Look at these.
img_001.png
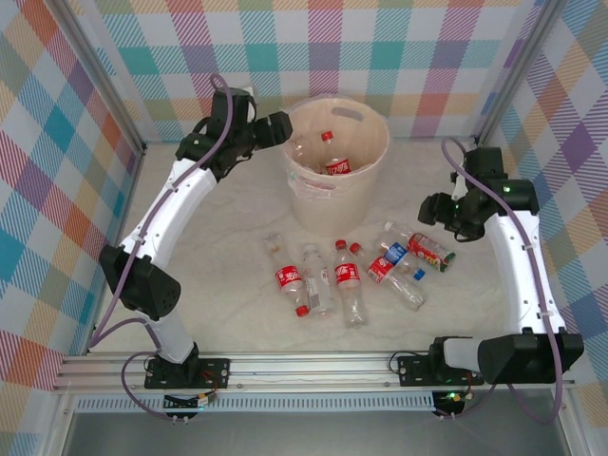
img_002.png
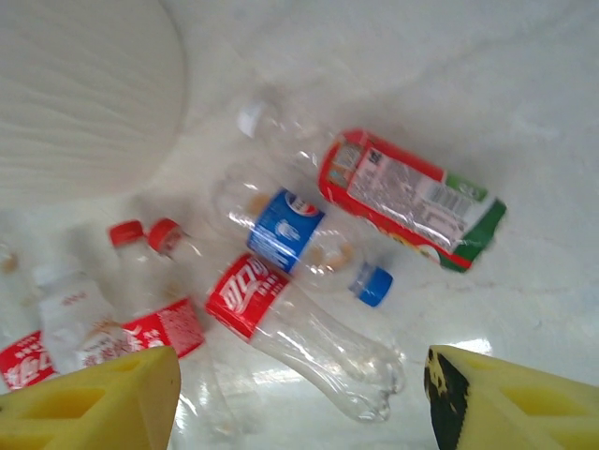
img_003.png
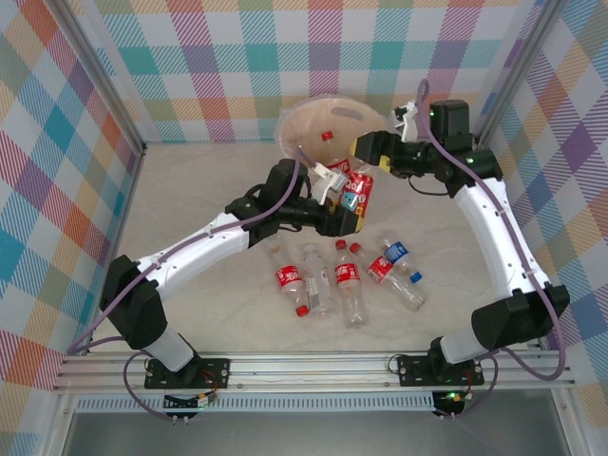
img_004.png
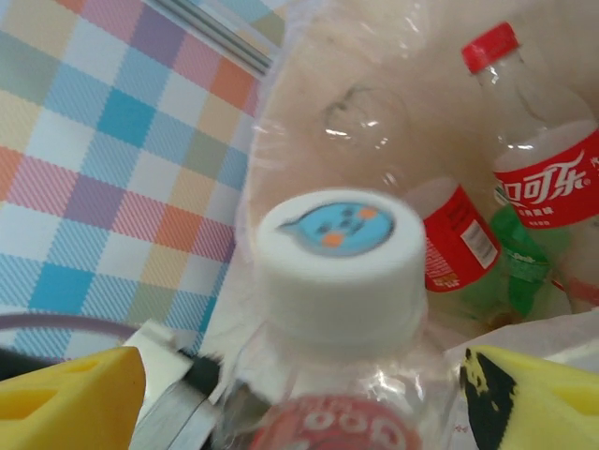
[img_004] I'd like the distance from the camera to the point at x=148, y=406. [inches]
~5.3 inches

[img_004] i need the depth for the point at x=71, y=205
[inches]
~26.6 inches

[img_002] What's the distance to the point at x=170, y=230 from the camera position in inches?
~12.5 inches

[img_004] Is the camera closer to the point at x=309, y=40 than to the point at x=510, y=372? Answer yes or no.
no

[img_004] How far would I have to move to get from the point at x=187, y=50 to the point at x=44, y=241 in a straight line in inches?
~18.3 inches

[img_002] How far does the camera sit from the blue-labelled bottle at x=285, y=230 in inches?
~10.7 inches

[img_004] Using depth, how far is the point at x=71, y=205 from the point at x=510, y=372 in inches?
~29.9 inches

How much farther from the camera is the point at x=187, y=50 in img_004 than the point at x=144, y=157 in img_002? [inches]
16.0 inches

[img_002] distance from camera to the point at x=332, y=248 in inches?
~12.4 inches

